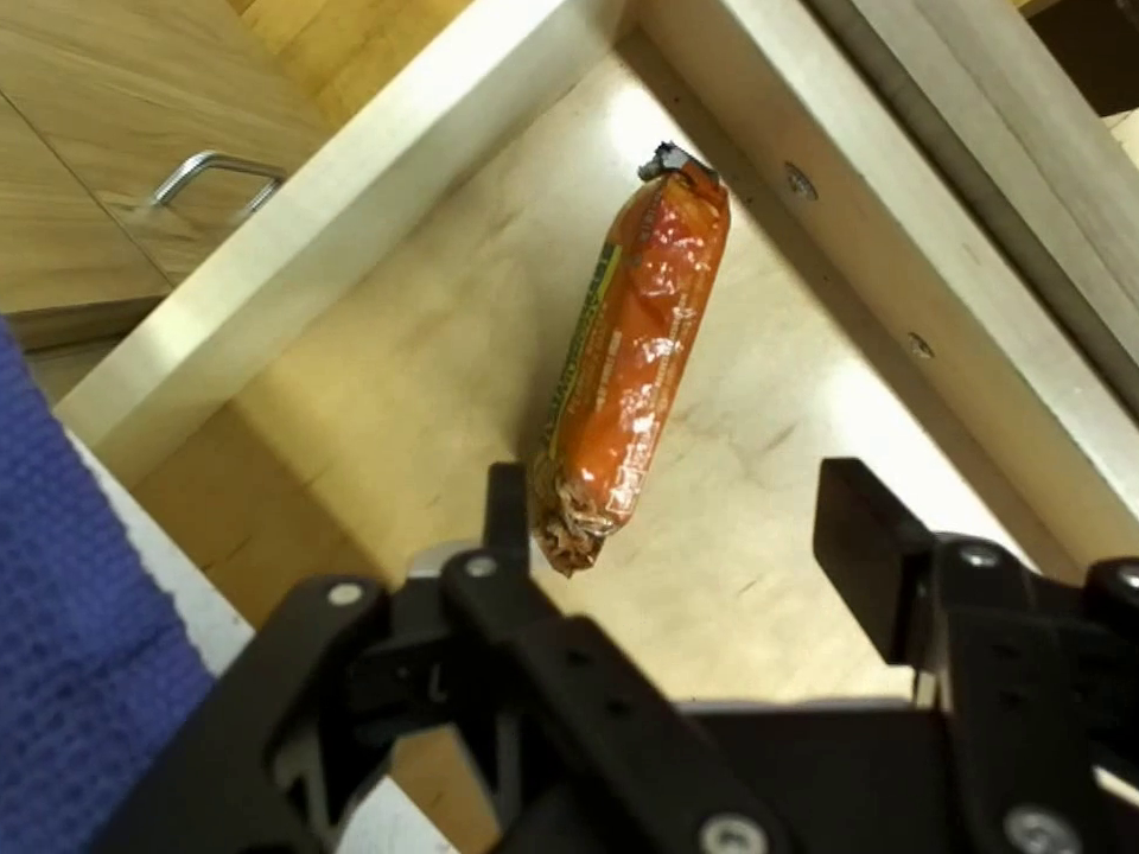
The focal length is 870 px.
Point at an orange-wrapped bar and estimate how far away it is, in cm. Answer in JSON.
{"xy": [634, 356], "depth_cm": 23.0}
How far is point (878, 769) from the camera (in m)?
0.08
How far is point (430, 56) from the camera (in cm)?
18.2
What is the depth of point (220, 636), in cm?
17.2
